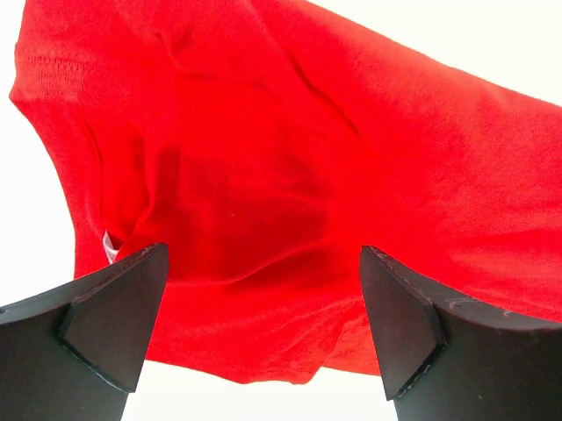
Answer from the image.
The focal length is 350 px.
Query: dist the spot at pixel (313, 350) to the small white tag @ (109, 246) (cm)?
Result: 13.9
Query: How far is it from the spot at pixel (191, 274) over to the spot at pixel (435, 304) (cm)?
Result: 12.5
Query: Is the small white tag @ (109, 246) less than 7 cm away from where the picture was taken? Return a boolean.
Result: False
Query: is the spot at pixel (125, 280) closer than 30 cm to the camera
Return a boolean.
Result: True
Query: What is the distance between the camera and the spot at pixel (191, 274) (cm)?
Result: 17.7
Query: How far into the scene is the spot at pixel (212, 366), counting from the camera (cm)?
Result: 21.7
